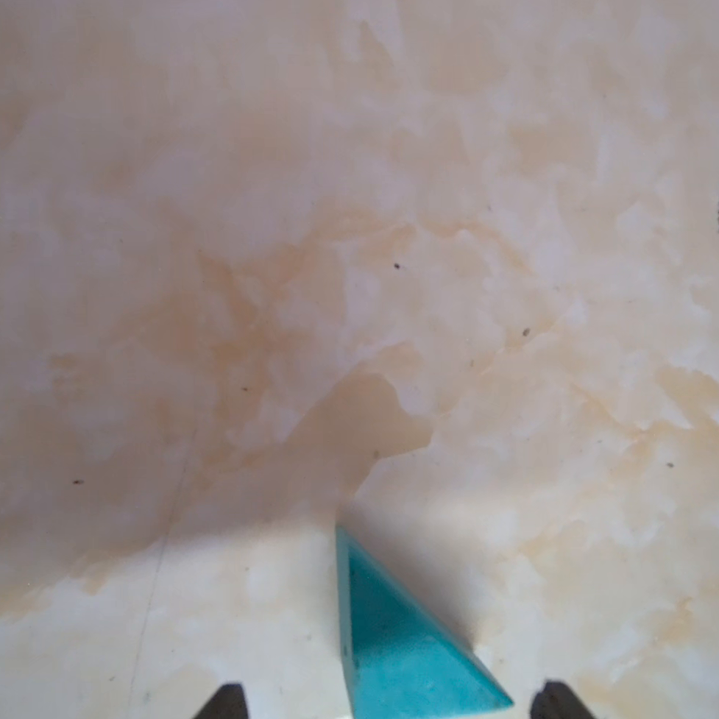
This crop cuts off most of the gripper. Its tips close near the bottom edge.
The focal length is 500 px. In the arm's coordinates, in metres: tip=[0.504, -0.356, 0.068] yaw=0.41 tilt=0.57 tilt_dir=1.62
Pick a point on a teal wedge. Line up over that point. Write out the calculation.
Teal wedge: at (409, 652)
Going straight down, the gripper lands at: (370, 669)
Gap right in the picture ≈ 0.009 m
Gap up in the picture ≈ 0.004 m
Picture right, in the arm's axes = (cos(yaw), sin(yaw)) = (cos(0.41), sin(0.41)) = (0.917, 0.399)
Picture up, in the arm's axes = (-sin(yaw), cos(yaw)) = (-0.399, 0.917)
Move = gap right × picture right + gap up × picture up = 0.009 × (0.917, 0.399) + 0.004 × (-0.399, 0.917) = (0.007, 0.007) m
New position = tip + move = (0.504, -0.356) + (0.007, 0.007) = (0.511, -0.349) m
Distance to move = √(0.007² + 0.007²) = 0.010 m
Lined up before the move (within 0.02 m)? 0.010 < 0.02, so yes
